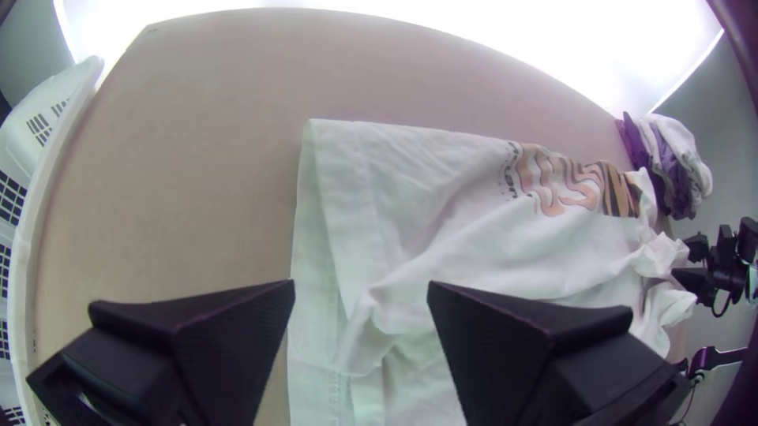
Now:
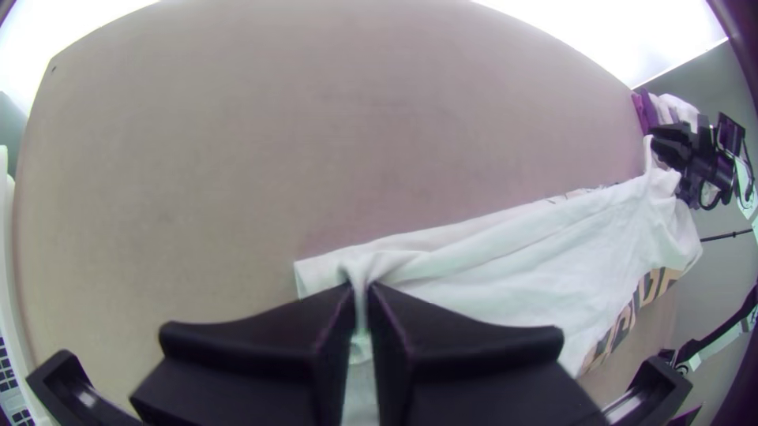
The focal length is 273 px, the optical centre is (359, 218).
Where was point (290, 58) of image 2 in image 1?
[318, 47]
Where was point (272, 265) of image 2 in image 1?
[286, 129]
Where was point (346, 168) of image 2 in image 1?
[342, 95]
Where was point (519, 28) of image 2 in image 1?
[487, 53]
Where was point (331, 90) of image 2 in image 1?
[340, 63]
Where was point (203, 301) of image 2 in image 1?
[233, 143]
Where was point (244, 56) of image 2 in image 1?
[291, 42]
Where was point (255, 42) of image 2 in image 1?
[299, 38]
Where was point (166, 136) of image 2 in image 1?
[238, 69]
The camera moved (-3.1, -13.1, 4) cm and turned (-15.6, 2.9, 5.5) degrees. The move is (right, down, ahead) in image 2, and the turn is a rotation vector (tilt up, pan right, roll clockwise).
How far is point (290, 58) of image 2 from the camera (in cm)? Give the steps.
Same point in image 1: (318, 47)
Lens distortion: too large to triangulate
Depth by eye ≈ 14.0 cm
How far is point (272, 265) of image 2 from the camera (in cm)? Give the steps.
Same point in image 1: (286, 129)
Lens distortion: small
Without the rotation = (286, 129) rotated by (15.6, -2.9, -5.5) degrees = (246, 44)
Parallax in y = 44 − 265 = -221 px
Pixels from centre = 44 − 218 = -174 px
Depth = (focal length × move down − pixels from centre × move ahead) / parallax = (273 × (-13.1) − (-174) × 4) / (-221) = (-3576.3 − (-696)) / (-221) = -2880.3 / (-221) = 13.0 cm
